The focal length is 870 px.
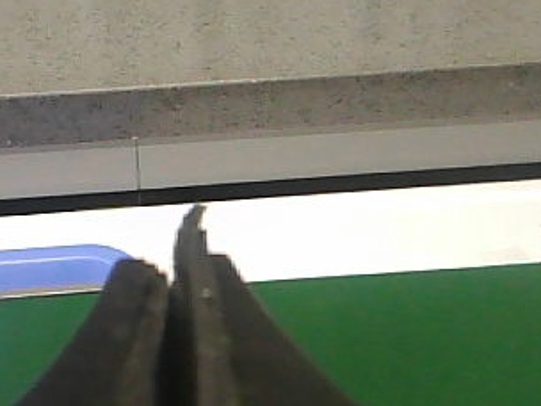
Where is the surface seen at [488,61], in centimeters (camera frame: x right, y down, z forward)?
(14.2, -9.3, 58.7)

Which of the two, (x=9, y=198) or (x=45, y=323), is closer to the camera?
(x=45, y=323)

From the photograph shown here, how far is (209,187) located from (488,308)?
0.807ft

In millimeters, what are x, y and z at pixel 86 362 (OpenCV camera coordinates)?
(-19, 16, 88)

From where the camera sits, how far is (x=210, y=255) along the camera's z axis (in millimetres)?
118

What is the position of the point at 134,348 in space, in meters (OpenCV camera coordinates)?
(-0.014, 0.015, 0.092)

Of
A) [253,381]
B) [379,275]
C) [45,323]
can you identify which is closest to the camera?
[253,381]

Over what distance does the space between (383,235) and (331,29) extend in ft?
0.513

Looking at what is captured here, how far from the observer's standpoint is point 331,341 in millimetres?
412

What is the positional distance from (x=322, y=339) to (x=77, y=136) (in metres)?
0.246

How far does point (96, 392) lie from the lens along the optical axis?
0.269 feet

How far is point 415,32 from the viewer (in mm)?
627

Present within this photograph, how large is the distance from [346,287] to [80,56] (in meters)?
0.273

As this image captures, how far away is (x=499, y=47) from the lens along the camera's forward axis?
0.605 m

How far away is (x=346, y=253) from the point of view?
57.5 cm

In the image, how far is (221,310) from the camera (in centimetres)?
10.1

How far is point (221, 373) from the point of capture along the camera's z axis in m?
0.088

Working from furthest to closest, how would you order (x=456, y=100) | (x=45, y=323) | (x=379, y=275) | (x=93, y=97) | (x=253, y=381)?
(x=456, y=100)
(x=93, y=97)
(x=379, y=275)
(x=45, y=323)
(x=253, y=381)

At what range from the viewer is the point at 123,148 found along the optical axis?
23.20 inches

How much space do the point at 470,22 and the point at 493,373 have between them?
322mm

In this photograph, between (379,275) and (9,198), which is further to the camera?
(9,198)

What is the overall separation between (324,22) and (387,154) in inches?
4.35

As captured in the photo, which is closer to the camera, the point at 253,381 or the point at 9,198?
the point at 253,381
